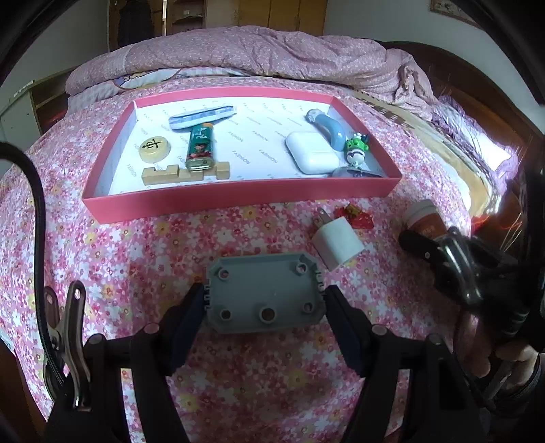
- Give me the range from the camera to the point at (301, 299). (Unit: inches)
- 4.4 inches.
- Find the distance between the point at (369, 149) and the camera. (Unit: inches)
- 8.1 inches.
- If I'm looking through this camera, how far away is the point at (257, 148), in inches?
- 7.8 inches.
- which of the point at (171, 74) and the point at (169, 298) does the camera see from farther away
- The point at (171, 74).
